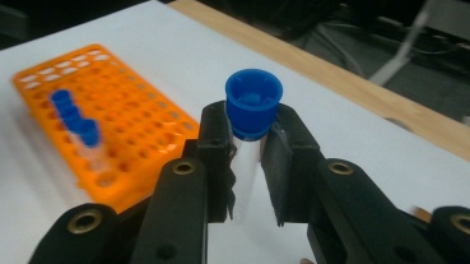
(1) If every pixel's y were replaced by height minus y, which side would the blue cap near 88,129 land on, left or right?
Solution: Left
(2) If the orange rack near 147,126 gets towed away from the middle of the image, which side goes first, left or right?
Solution: Left
(3) To hide the orange rack near 147,126, which half of the photo should you cover, the right or left?
Solution: Left
